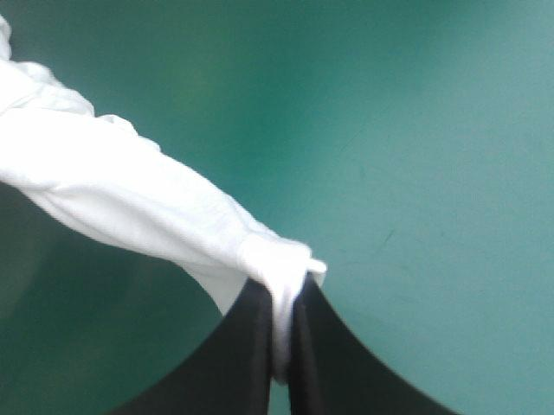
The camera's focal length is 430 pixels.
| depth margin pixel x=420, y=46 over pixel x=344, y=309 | 7.3 cm |
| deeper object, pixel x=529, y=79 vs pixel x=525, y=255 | pixel x=529, y=79 |
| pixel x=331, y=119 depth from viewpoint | 36.4 cm |
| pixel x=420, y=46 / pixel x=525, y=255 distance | 19.4 cm |
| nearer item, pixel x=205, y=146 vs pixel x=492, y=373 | pixel x=492, y=373 |
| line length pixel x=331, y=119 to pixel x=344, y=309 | 15.6 cm |
